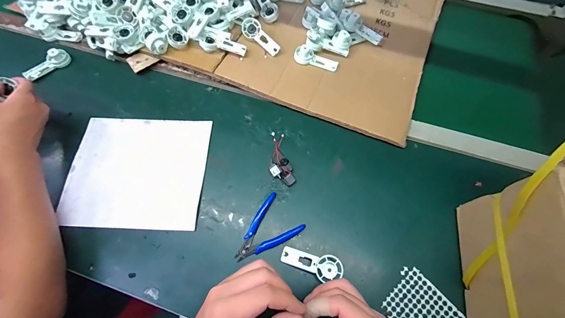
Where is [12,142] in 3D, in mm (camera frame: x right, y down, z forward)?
(-408, -25, 385)

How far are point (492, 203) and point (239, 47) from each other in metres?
0.51

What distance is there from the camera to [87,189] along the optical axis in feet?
1.48

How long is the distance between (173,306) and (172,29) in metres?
0.51

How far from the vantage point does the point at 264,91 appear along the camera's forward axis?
0.51 meters

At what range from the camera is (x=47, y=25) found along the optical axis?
568 mm

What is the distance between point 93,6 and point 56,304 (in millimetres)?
545

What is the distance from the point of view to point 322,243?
1.381ft

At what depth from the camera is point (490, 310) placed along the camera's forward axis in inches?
13.02

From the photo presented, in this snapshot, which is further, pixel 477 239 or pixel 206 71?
pixel 206 71

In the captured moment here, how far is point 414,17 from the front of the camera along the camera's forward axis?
1.999ft

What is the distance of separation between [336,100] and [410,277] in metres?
0.33

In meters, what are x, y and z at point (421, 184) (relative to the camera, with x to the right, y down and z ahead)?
(0.246, 0.045, 0.456)

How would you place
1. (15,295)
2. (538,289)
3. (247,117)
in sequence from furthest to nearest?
(247,117)
(15,295)
(538,289)

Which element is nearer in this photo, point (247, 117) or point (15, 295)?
point (15, 295)

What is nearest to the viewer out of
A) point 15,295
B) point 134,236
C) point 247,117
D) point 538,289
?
point 538,289

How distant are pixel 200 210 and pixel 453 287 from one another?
42.0 centimetres

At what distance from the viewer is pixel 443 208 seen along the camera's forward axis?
437 millimetres

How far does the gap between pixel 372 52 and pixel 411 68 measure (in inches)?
3.53

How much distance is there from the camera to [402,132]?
1.583 ft

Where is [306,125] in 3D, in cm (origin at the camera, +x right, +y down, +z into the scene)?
(4.8, -6.5, 50.1)

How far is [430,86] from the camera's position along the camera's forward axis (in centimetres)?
53.7
